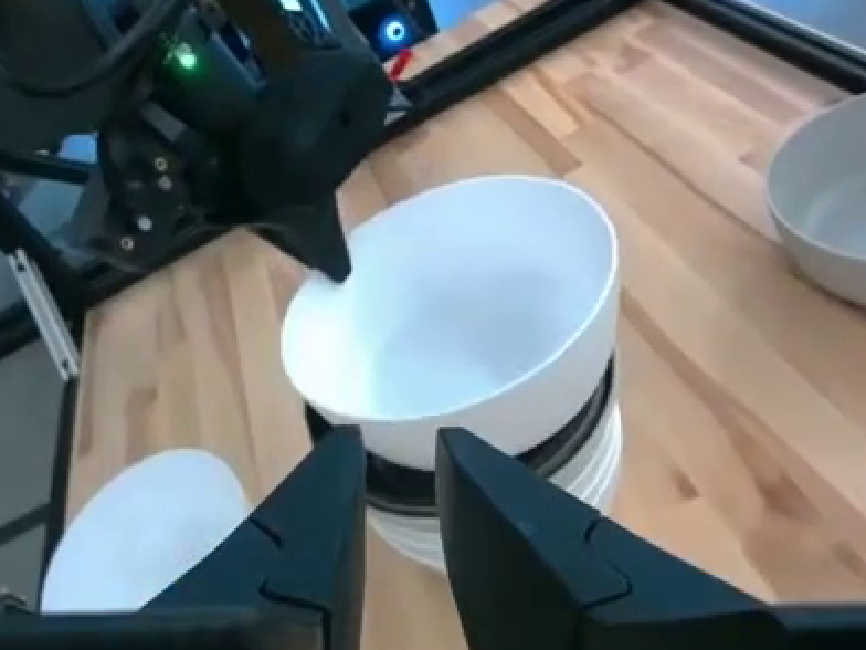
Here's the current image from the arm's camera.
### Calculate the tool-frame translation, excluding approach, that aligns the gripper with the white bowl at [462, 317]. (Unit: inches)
1.9in to the right, 2.6in down

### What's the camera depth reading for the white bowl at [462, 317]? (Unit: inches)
14.4in

